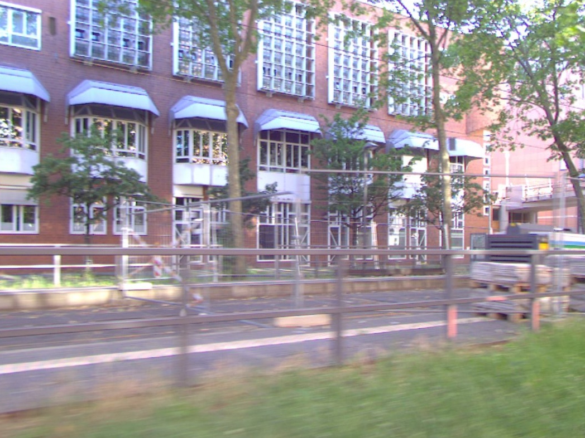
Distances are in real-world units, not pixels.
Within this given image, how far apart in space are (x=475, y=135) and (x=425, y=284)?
31833 millimetres

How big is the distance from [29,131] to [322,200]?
51.9ft

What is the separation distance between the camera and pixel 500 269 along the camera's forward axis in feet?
25.9

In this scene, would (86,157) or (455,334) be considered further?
(86,157)

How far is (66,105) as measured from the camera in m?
27.3

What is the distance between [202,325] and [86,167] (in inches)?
644

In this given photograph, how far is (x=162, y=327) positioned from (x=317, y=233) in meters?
28.1

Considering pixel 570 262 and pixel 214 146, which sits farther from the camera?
pixel 214 146

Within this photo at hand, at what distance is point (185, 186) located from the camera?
101ft

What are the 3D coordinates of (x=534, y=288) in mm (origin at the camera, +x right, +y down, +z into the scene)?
(3444, 959, 7985)

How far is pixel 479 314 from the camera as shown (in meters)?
7.72

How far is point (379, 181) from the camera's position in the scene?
34.3 m

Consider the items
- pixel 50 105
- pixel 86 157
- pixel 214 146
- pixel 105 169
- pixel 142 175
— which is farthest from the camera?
pixel 214 146

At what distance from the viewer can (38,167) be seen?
70.8 feet

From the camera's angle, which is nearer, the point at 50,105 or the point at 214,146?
the point at 50,105

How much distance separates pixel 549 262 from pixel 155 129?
25.5 m

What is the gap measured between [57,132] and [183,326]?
2168cm

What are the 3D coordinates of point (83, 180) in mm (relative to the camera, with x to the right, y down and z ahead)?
(-10717, -1865, 27724)

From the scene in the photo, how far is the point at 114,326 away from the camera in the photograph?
335 inches

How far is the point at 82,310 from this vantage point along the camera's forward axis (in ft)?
33.4

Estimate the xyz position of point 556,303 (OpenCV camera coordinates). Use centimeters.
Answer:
(353, 110, 750)

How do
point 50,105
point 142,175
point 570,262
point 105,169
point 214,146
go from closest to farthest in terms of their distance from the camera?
point 570,262, point 105,169, point 50,105, point 142,175, point 214,146

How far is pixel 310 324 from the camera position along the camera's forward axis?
22.2 feet
